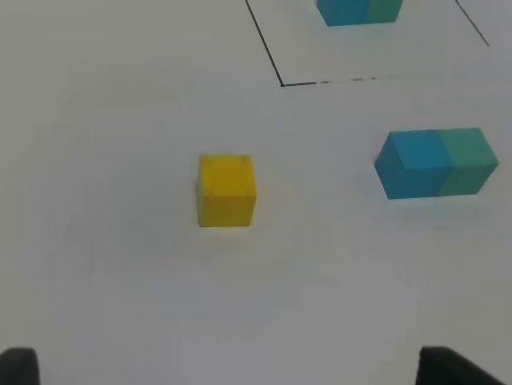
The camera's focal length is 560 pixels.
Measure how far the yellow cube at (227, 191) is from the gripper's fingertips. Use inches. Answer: 11.6 in.
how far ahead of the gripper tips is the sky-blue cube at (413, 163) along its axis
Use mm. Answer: 329 mm.
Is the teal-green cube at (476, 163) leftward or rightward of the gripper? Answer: Right, as far as I can tell.
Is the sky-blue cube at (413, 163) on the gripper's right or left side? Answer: Hmm, right.
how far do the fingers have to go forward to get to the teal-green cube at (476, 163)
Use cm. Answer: Looks like 33.3 cm.
